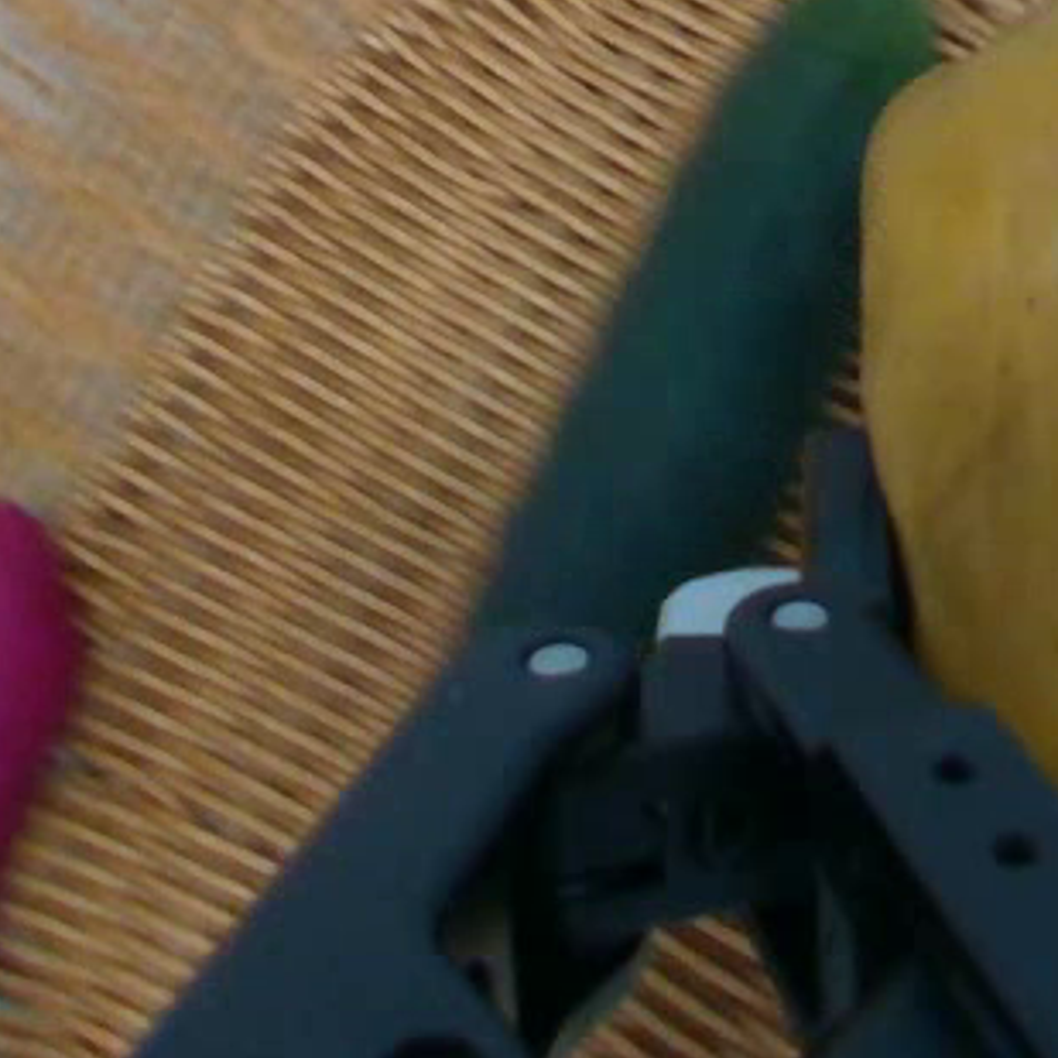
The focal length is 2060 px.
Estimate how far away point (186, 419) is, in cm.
38.4
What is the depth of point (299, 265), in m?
0.39
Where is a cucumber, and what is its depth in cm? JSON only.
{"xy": [734, 316], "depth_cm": 31.2}
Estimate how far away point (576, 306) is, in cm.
37.6
